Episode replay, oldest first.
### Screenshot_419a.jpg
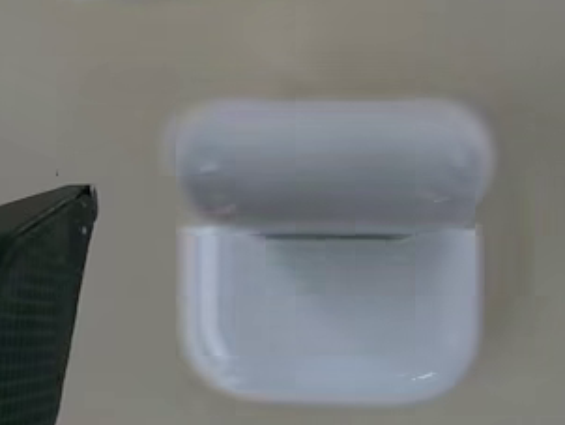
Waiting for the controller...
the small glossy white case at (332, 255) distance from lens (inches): 4.6
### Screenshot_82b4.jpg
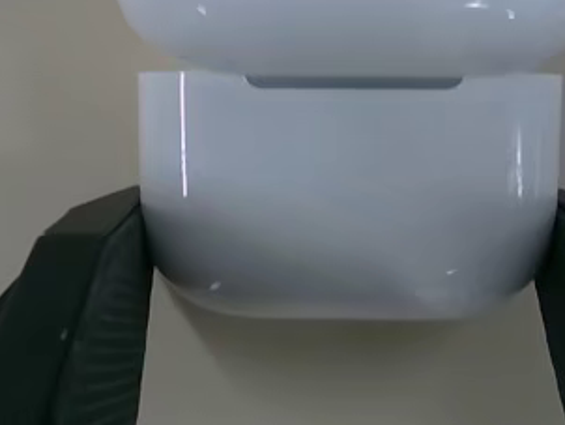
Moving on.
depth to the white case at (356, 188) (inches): 3.3
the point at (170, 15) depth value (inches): 2.9
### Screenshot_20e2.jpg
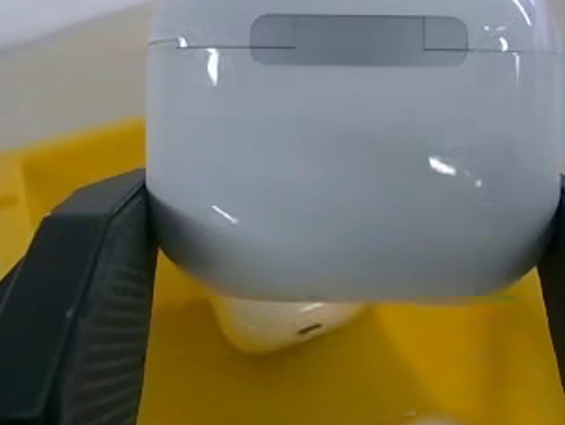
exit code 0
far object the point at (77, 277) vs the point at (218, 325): point at (218, 325)
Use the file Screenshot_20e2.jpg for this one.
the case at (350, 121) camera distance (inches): 3.4
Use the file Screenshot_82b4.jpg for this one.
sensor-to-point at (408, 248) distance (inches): 3.3
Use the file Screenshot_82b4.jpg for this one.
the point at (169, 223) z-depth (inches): 3.4
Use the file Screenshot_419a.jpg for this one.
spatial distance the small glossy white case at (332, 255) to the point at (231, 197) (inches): 0.8
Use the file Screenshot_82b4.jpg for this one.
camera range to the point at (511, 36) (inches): 2.9
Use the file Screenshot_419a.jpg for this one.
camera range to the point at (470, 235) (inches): 4.5
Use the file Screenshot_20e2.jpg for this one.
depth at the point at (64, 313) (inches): 2.6
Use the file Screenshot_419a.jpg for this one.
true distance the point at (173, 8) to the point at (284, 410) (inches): 2.8
